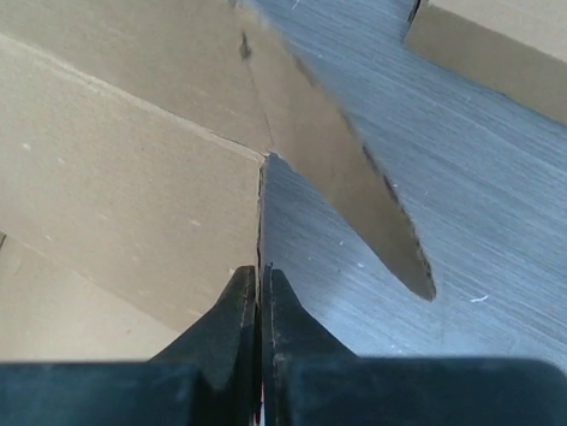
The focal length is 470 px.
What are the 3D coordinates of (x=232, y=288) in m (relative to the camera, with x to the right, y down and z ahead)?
(-0.013, 0.019, 0.120)

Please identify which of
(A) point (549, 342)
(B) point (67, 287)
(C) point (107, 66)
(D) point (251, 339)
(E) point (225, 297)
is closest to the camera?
(D) point (251, 339)

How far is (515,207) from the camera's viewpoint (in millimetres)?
344

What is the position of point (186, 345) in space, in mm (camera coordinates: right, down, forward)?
(-17, 24, 84)

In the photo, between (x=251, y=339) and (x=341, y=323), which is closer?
(x=251, y=339)

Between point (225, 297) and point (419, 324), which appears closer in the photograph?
point (225, 297)

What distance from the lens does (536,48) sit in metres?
0.281

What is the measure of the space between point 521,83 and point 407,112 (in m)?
0.075

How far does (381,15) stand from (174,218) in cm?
25.1

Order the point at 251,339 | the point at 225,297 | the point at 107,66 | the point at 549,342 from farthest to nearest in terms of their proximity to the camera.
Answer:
the point at 549,342, the point at 107,66, the point at 225,297, the point at 251,339

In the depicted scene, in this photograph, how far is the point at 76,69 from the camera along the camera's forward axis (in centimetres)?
14.7

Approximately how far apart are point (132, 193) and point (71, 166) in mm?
33

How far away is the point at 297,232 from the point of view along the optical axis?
0.360 metres

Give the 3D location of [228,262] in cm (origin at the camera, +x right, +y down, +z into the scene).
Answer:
(-2.2, 2.0, 18.6)

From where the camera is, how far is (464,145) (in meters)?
0.346

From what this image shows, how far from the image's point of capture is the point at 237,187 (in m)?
0.150

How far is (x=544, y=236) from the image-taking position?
34.2 centimetres

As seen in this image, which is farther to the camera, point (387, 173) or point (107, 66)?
point (387, 173)

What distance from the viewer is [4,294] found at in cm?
37.9

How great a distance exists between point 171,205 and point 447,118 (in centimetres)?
24.4

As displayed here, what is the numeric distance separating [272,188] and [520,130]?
0.184 m

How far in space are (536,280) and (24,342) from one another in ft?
1.315

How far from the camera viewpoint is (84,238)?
0.242 metres
